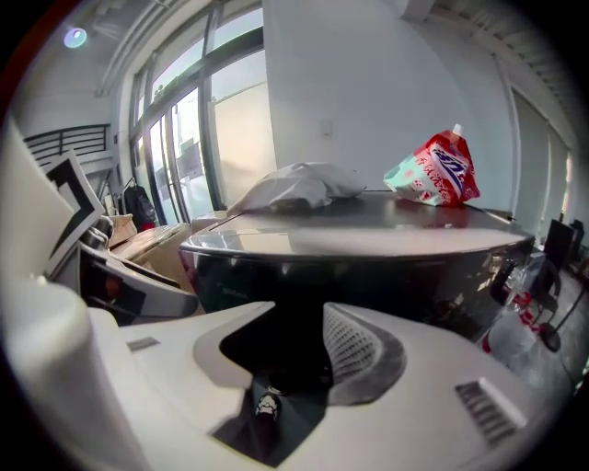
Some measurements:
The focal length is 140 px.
Input: How much more distant than the surface at 341,184 is the surface at 176,273 (centimeters)? Number only.
Output: 12.3
Input: From this vantage point, how far off is the surface at 191,168 (centimeters)? Number only.
Output: 143.2
Input: The surface at 220,141 vs the surface at 403,206, which is nearer the lens?
Output: surface at 403,206
Input: I need to know which of the surface at 220,223 and the surface at 273,129 is farther from the camera.
Output: surface at 273,129
